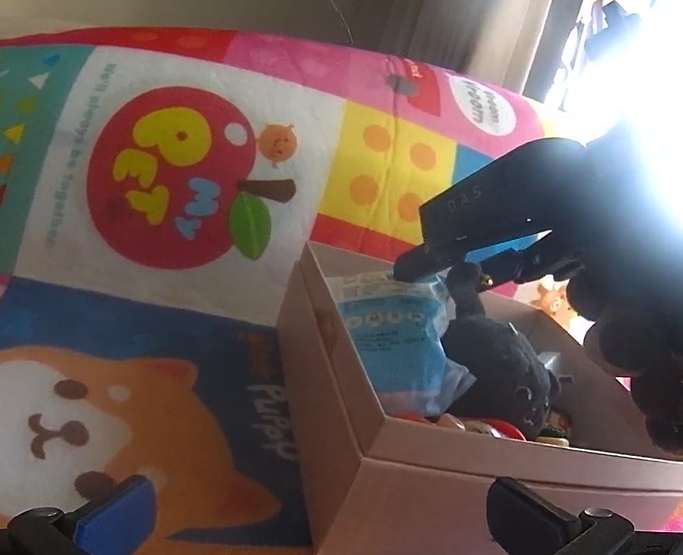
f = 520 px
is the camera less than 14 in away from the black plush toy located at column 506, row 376 Yes.
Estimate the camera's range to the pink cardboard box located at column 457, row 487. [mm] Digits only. 178
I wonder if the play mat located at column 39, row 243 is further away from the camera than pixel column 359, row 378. Yes.
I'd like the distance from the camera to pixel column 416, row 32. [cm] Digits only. 81.2
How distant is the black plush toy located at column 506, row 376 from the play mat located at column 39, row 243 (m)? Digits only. 0.302
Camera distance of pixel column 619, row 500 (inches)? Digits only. 8.0
